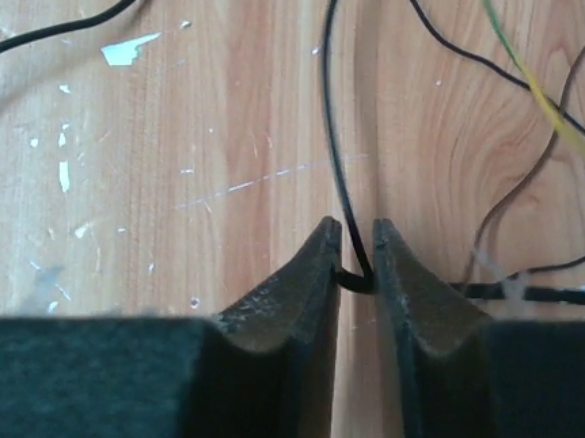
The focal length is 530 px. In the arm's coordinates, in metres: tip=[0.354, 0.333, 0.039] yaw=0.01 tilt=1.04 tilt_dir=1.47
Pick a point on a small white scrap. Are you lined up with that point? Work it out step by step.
Small white scrap: pixel (121, 54)
Going straight down, the gripper lands at: (328, 232)
Gap right in the image ≈ -0.066 m
Gap up in the image ≈ 0.055 m
Image right, in the arm's axes = (cos(yaw), sin(yaw)) = (cos(0.01), sin(0.01)) = (1.000, 0.010)
Image up, in the arm's axes = (-sin(yaw), cos(yaw)) = (-0.010, 1.000)
Move = gap right · image right + gap up · image up = -0.066 · (1.000, 0.010) + 0.055 · (-0.010, 1.000) = (-0.067, 0.054) m
Goal = tip + move = (0.354, 0.333) + (-0.067, 0.054) = (0.287, 0.387) m
Length of the move = √((-0.067)² + 0.054²) = 0.086 m
Lined up (within 0.02 m)? 0.086 ≥ 0.02, so no
